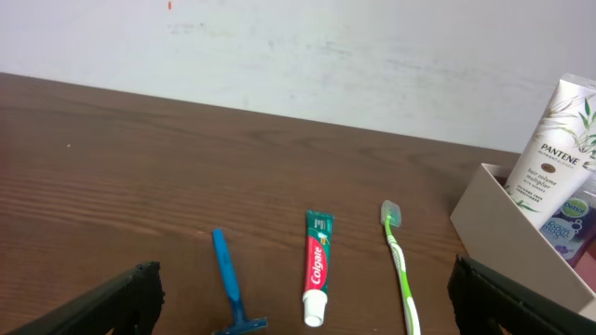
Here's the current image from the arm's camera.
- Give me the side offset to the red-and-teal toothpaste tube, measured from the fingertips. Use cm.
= right: 2.3
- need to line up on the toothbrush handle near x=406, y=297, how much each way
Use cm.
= right: 10.0; down: 16.1
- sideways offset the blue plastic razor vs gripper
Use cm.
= left: 5.7
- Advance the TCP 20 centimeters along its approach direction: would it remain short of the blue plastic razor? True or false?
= false
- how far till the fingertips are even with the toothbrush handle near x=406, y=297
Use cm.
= 13.0
